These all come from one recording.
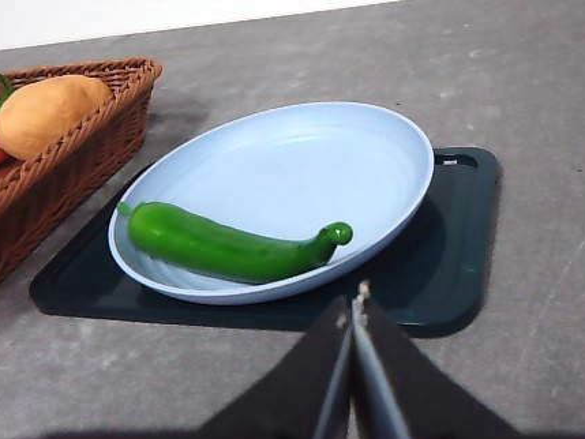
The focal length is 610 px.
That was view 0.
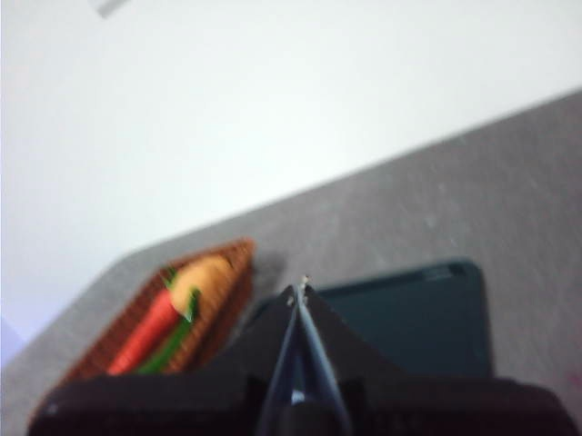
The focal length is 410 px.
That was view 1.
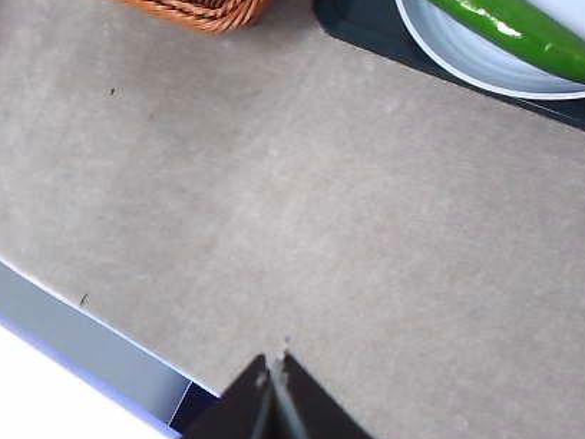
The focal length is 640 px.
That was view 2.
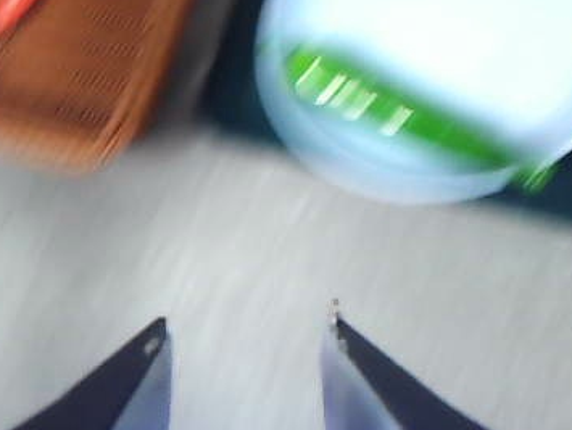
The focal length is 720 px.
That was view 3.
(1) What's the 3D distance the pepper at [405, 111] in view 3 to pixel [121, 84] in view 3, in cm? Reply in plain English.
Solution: A straight line from the pepper at [405, 111] in view 3 to pixel [121, 84] in view 3 would be 19.3 cm long.
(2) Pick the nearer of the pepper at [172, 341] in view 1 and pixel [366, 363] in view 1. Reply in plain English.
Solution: Looking at the pepper at [172, 341] in view 1 and pixel [366, 363] in view 1, what sits nearer the lens is pixel [366, 363] in view 1.
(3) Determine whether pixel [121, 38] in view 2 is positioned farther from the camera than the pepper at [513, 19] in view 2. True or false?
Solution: True
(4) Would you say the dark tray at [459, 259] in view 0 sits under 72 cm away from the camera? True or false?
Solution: True
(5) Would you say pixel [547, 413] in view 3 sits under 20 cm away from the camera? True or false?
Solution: False
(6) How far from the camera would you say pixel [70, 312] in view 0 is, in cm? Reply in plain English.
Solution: The distance between the lens and pixel [70, 312] in view 0 is 36.6 cm.
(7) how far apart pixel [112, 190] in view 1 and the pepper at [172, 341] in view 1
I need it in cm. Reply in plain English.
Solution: Measured point to point, pixel [112, 190] in view 1 and the pepper at [172, 341] in view 1 are 56.0 cm apart.
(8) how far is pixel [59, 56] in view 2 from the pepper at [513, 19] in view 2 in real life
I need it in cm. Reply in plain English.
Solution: The actual distance between the pepper at [513, 19] in view 2 and pixel [59, 56] in view 2 is close to 34.1 cm.
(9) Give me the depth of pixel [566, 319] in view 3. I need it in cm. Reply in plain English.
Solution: The distance between the lens and pixel [566, 319] in view 3 is 35.6 cm.
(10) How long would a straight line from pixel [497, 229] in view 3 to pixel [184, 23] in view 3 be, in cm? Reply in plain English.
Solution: In the real scene, pixel [497, 229] in view 3 and pixel [184, 23] in view 3 are separated by 23.7 cm, point to point.
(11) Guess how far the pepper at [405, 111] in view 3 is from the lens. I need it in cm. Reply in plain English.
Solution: The pepper at [405, 111] in view 3 is at a depth of 38.1 cm.
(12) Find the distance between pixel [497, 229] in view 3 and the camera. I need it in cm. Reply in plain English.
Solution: Pixel [497, 229] in view 3 is at a depth of 37.7 cm.
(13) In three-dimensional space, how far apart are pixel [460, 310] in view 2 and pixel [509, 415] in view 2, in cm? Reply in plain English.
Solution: Pixel [509, 415] in view 2 lies at a distance from pixel [460, 310] in view 2 of about 6.1 cm.
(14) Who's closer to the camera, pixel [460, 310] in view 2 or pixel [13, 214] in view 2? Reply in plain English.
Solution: The nearer to the camera, of pixel [460, 310] in view 2 and pixel [13, 214] in view 2, is pixel [460, 310] in view 2.
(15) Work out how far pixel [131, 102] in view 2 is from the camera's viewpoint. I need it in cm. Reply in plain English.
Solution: The depth of pixel [131, 102] in view 2 is 48.3 cm.
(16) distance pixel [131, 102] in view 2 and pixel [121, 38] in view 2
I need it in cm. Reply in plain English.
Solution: The Euclidean distance from pixel [131, 102] in view 2 to pixel [121, 38] in view 2 measures 5.6 cm.
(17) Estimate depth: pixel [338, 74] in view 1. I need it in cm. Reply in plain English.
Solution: The distance between the lens and pixel [338, 74] in view 1 is 70.2 cm.
